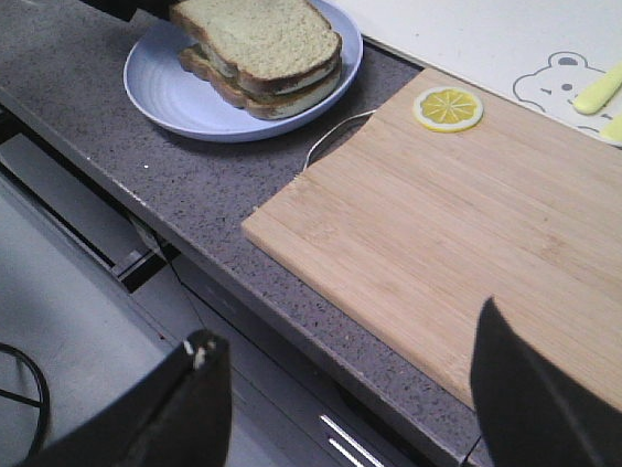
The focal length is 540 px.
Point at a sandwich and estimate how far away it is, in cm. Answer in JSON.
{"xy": [267, 50], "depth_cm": 47.3}
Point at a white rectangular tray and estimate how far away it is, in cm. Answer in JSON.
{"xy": [529, 33], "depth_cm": 55.0}
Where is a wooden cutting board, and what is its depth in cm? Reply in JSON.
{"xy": [411, 224], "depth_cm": 39.1}
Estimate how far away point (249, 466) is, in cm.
109.0
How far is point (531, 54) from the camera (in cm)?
52.8
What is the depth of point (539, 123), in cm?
44.7
